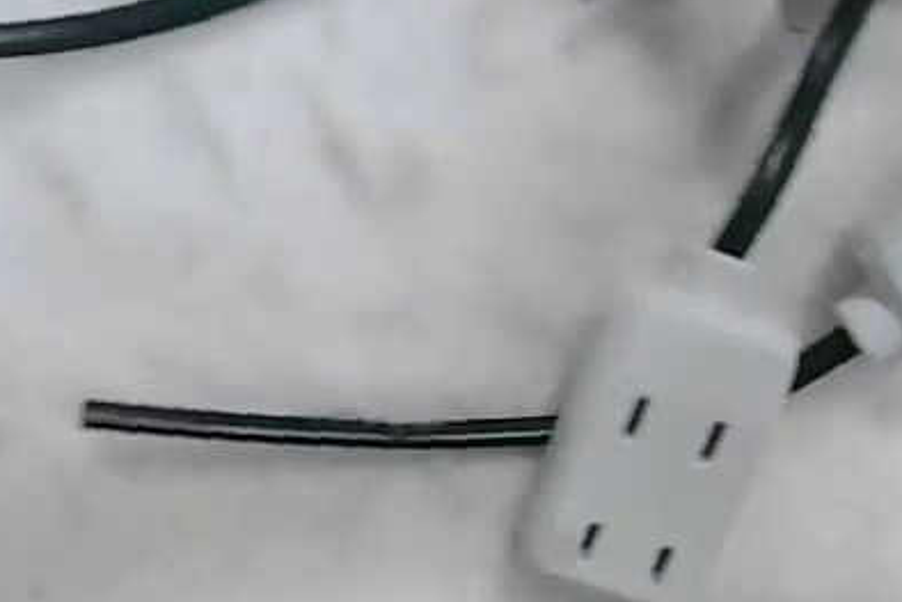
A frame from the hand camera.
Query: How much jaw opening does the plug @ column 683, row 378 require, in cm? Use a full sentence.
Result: The breadth of the plug @ column 683, row 378 is about 3.1 centimetres.
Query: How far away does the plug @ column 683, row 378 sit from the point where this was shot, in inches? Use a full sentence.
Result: The plug @ column 683, row 378 appears at a camera distance of 6.2 inches.
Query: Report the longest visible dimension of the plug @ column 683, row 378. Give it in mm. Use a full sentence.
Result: At full length, the plug @ column 683, row 378 measures close to 57 millimetres.
